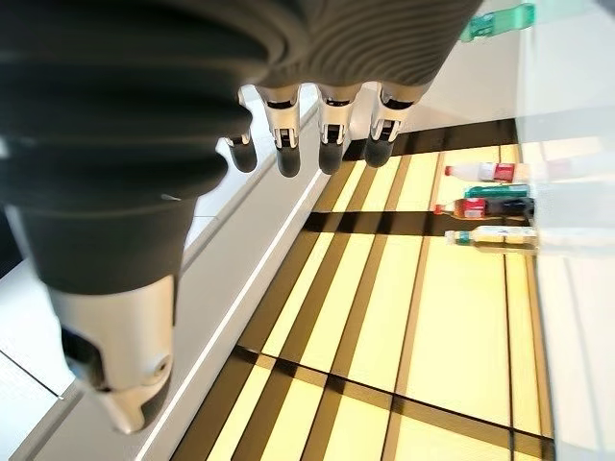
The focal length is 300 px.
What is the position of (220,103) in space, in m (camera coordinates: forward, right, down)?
(0.064, -0.015, -0.030)

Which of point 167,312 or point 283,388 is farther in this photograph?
point 283,388

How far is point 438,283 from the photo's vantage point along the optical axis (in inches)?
31.51

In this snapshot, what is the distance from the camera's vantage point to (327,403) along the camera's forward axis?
0.73 metres

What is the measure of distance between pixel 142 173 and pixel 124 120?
10mm

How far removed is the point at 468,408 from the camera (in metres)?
0.61

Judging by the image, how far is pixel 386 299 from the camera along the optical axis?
0.83 meters

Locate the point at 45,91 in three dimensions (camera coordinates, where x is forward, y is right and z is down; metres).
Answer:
(0.050, -0.041, -0.026)

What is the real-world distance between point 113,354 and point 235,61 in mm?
70

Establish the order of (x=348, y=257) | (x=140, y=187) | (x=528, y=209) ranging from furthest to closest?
(x=348, y=257) → (x=528, y=209) → (x=140, y=187)

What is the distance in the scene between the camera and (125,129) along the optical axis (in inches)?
2.19

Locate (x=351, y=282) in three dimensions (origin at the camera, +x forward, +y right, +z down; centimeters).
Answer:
(91.5, 17.7, 11.4)

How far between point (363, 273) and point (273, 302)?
0.980ft

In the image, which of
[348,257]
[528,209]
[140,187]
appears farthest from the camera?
[348,257]

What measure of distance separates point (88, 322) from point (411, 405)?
74.8cm

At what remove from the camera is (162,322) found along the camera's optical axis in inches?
2.98

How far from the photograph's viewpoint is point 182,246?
75 millimetres

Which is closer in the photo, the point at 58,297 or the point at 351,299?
the point at 58,297

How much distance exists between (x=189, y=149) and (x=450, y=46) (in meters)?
0.07

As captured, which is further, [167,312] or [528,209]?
[528,209]

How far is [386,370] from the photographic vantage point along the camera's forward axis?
0.72 meters

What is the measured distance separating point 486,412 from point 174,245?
735 mm

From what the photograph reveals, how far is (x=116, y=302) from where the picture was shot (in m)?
0.07
